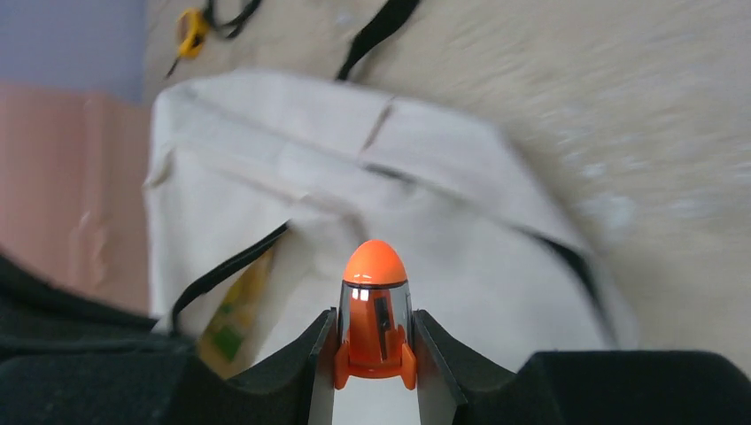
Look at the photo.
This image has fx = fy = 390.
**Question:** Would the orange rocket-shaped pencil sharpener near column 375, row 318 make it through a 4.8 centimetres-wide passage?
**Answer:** yes

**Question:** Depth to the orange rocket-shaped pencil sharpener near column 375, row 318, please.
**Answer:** 11.8 centimetres

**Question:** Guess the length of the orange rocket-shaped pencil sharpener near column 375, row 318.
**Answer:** 4.3 centimetres

